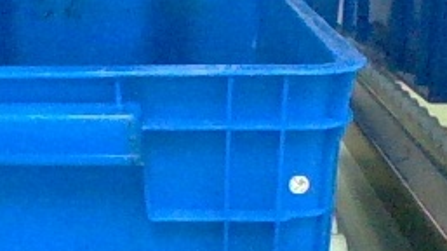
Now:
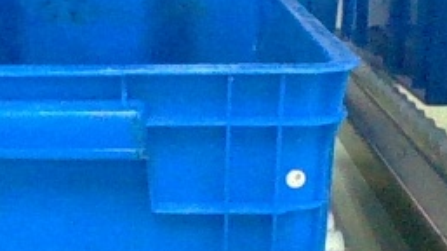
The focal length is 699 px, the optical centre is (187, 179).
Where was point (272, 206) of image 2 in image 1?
[274, 213]
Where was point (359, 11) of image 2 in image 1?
[360, 6]
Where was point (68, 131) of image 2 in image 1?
[60, 136]
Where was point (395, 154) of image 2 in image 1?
[399, 154]
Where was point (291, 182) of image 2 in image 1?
[294, 188]
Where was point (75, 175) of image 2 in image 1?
[67, 181]
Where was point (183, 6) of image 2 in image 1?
[181, 1]
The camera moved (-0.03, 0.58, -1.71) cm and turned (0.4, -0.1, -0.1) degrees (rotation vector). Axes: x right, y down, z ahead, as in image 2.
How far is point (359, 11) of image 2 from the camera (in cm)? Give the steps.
Match in image 1: (360, 6)
Lens distortion: small
Without the rotation = (360, 6) rotated by (-0.4, 0.1, 0.1) degrees = (361, 11)
Shift in x = 361 - 359 = 2 px, too small to triangulate
Estimated depth ≈ 110.0 cm
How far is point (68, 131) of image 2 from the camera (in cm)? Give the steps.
Match in image 1: (60, 136)
Lens distortion: small
Without the rotation = (60, 136) rotated by (-0.4, 0.1, 0.1) degrees = (61, 141)
Shift in y = 141 - 131 = 10 px
Pixels from centre = 141 - 179 = -38 px
Depth = (focal length × move down - pixels from centre × move ahead) / shift = (699 × 0.58 - (-38) × (-1.71)) / 10 = (405.42 - 64.98) / 10 = 340.44 / 10 = 34.0 cm
